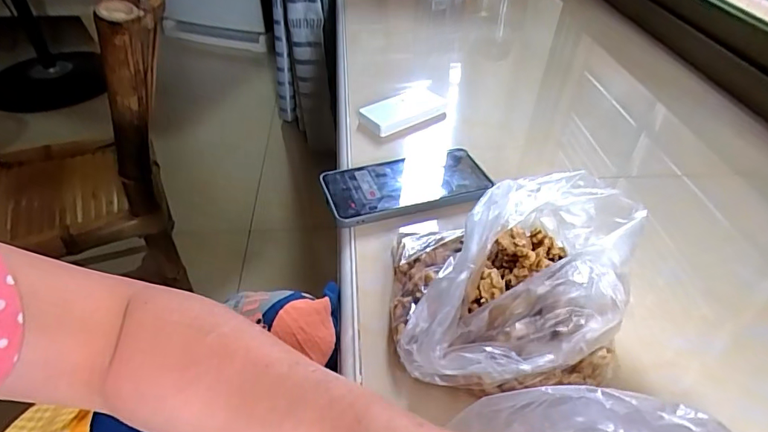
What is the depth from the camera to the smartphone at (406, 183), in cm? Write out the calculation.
Opposite edges: (327, 201), (484, 170)
Physical span across the view ≈ 15.7 cm
Apparent span = √((484 − 327)² + (201 − 170)²) = 160 px
Focal length ≈ 470 px
Distance = focal length × physical span ÷ apparent span = 470 × 15.7 ÷ 160 = 46.1 cm
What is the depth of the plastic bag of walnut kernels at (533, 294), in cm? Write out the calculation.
Opposite edges: (393, 286), (628, 286)
Physical span across the view ≈ 16.4 cm
Apparent span = 628 − 393 = 235 px
Distance = focal length × physical span ÷ apparent span = 470 × 16.4 ÷ 235 = 32.8 cm
